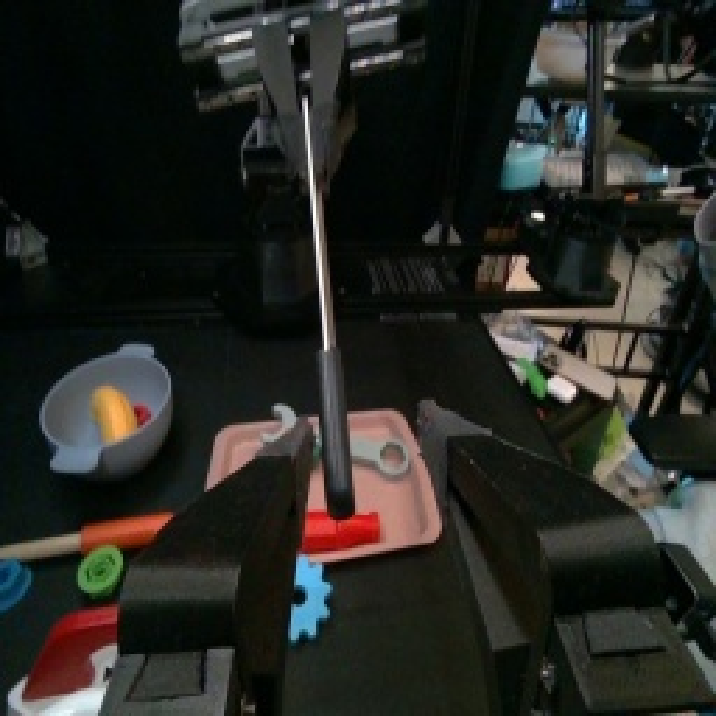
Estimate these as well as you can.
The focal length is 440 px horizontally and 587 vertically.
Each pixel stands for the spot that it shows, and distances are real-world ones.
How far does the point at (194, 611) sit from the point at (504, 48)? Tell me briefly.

About 89.3 cm.

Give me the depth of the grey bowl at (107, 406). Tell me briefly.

Roughly 46.5 cm.

